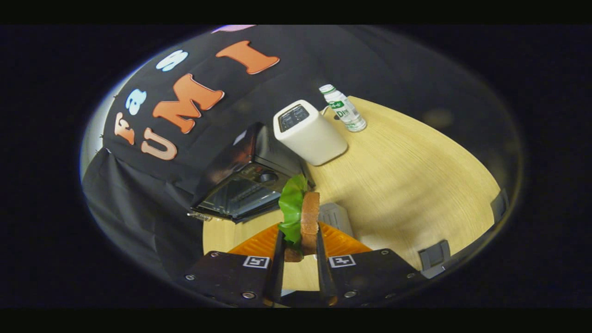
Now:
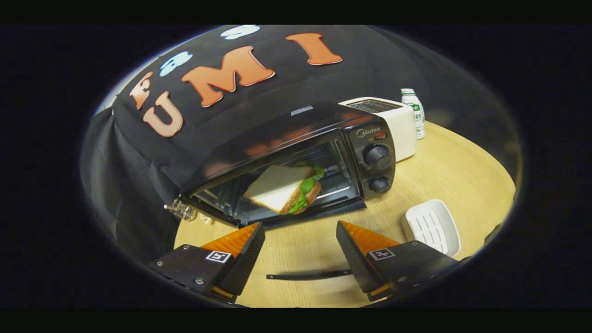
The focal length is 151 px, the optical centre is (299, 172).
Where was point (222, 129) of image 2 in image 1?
[208, 146]
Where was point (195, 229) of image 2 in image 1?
[213, 226]
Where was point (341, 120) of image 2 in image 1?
[238, 163]
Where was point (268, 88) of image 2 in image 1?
[227, 105]
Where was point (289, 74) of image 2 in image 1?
[237, 88]
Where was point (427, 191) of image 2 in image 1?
[341, 190]
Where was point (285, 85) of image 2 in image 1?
[239, 98]
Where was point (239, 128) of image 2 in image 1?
[220, 141]
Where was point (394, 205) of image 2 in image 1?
hidden
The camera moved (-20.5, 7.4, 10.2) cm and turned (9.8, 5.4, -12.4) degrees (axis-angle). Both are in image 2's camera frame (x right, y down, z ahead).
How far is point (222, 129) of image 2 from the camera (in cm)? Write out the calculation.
Match in image 1: (208, 146)
Lens distortion: too large to triangulate
Estimated depth ≈ 68.0 cm
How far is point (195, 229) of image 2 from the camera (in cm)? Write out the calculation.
Match in image 1: (213, 226)
Lens distortion: too large to triangulate
Estimated depth ≈ 49.9 cm
